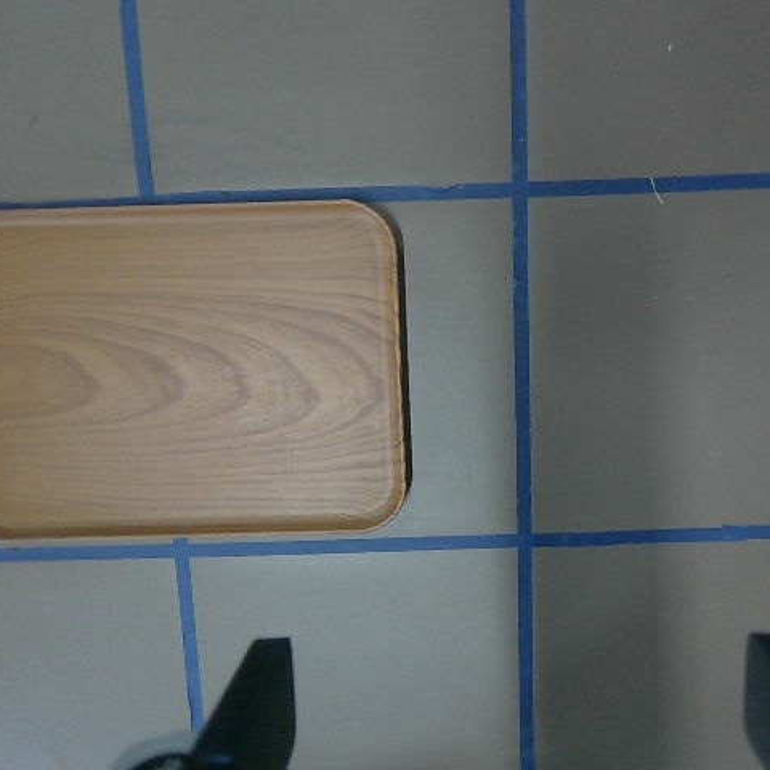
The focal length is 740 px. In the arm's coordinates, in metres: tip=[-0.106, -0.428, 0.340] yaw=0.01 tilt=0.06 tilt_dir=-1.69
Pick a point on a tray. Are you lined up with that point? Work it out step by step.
Tray: at (166, 369)
Going straight down, the gripper lands at: (479, 388)
Gap right in the picture ≈ -0.211 m
Gap up in the picture ≈ 0.014 m
Picture right, in the arm's axes = (cos(yaw), sin(yaw)) = (cos(0.01), sin(0.01)) = (1.000, 0.010)
Picture up, in the arm's axes = (-sin(yaw), cos(yaw)) = (-0.010, 1.000)
Move = gap right * picture right + gap up * picture up = -0.211 * (1.000, 0.010) + 0.014 * (-0.010, 1.000) = (-0.211, 0.012) m
Target = tip + move = (-0.106, -0.428) + (-0.211, 0.012) = (-0.317, -0.416) m
Distance to move = sqrt((-0.211)^2 + 0.012^2) = 0.211 m
Lined up (within 0.02 m)? 0.211 >= 0.02, so no
